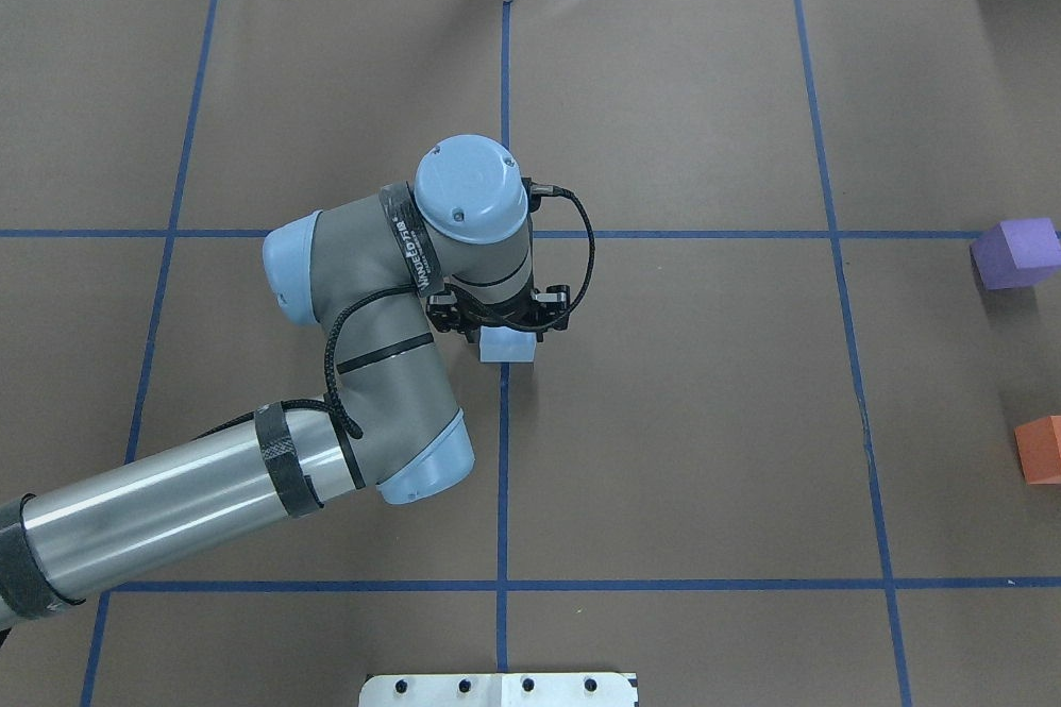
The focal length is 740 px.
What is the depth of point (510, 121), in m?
0.960
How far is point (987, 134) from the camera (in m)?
0.959
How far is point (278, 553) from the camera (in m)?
0.765
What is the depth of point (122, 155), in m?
0.934
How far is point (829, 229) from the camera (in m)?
0.904
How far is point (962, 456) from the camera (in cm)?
81.4
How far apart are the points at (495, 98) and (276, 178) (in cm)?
29.8
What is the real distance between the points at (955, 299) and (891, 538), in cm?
29.8
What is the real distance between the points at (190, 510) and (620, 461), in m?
0.453
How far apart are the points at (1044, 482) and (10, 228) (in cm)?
120.7
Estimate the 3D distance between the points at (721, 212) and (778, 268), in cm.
9.7
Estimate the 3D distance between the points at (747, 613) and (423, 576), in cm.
33.2
